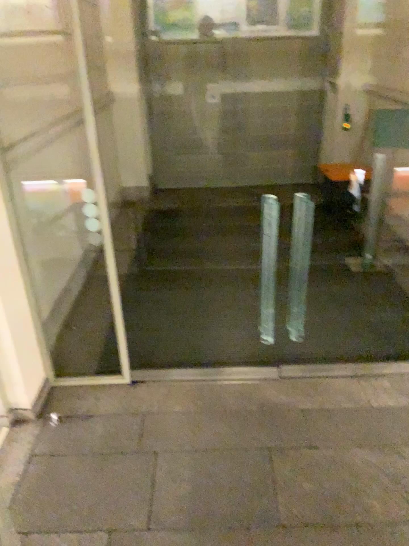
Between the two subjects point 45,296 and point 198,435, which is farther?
point 45,296

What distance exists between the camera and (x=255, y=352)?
3.99m

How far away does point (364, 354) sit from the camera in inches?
158

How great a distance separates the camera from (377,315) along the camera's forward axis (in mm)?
4527

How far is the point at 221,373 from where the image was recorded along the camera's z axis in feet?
12.2

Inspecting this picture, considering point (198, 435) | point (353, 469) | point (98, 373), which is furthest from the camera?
point (98, 373)

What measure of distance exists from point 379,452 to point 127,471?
66.1 inches

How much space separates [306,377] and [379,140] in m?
2.68

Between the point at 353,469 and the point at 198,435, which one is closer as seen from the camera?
the point at 353,469

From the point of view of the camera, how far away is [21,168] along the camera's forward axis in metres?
3.88

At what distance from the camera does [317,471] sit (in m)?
2.92

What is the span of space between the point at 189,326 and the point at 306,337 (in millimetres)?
1136

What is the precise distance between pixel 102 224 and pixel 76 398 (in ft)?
4.85

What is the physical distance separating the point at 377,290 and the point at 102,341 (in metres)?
2.96

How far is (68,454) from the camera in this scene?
10.2 feet

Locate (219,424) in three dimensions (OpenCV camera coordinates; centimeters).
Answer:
(12, 115, 330)

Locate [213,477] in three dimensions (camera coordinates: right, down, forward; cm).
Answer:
(6, 134, 289)

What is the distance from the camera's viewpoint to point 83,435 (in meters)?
3.25

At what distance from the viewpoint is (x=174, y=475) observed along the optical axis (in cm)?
291

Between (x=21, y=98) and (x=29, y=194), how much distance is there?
82cm

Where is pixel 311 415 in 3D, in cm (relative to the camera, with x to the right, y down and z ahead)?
(80, 111, 337)

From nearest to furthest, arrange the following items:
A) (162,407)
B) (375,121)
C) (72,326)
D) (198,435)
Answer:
(198,435) < (162,407) < (72,326) < (375,121)

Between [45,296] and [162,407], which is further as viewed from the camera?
[45,296]
